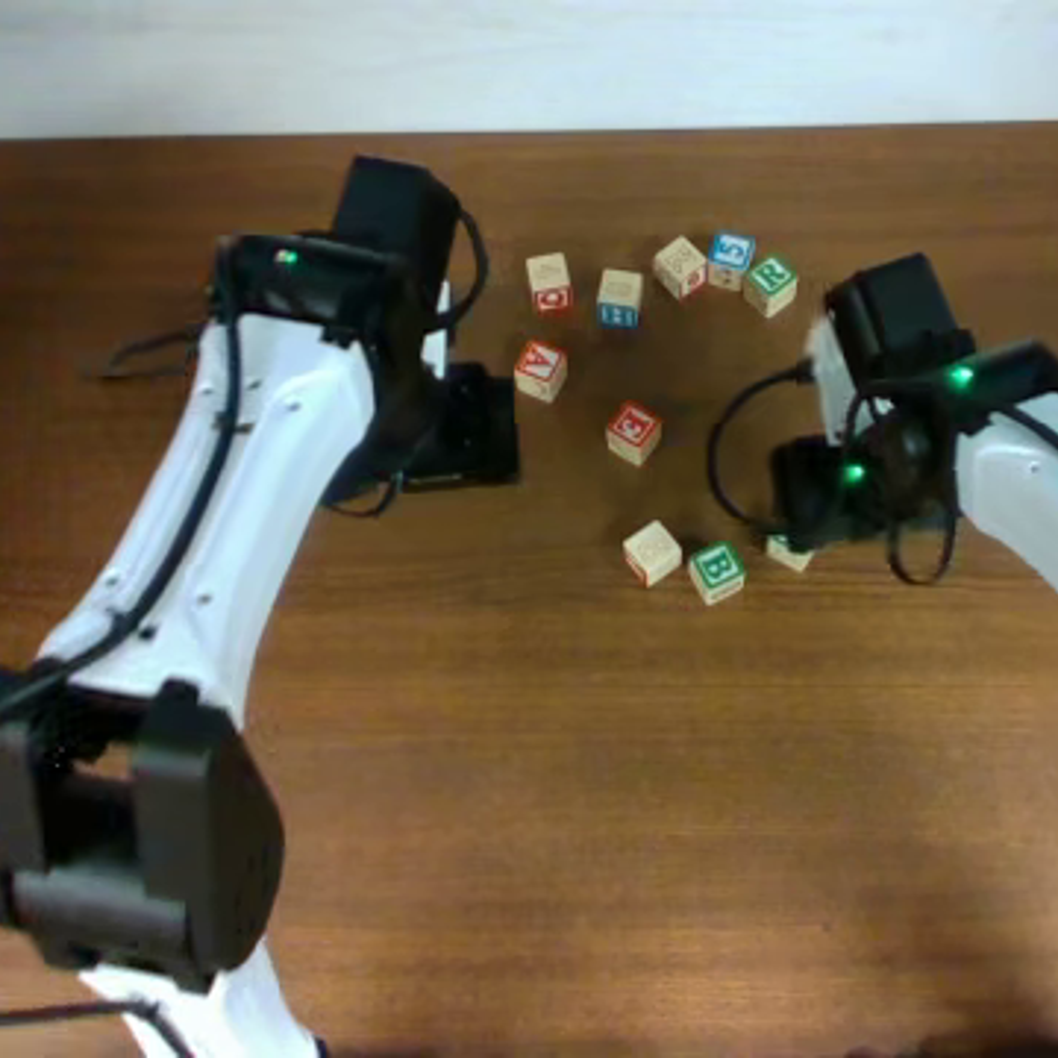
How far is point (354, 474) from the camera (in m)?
0.74
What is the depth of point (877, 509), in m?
0.78
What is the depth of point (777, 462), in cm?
81.8
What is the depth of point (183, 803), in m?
0.44
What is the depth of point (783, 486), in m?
0.82
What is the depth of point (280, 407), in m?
0.53
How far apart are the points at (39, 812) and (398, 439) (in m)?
0.27
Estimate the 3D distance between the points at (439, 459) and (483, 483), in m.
0.03
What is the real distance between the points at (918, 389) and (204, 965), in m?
0.40
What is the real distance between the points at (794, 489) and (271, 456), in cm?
38.2
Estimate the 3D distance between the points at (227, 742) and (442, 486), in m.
0.32
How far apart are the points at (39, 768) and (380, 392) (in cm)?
20.9
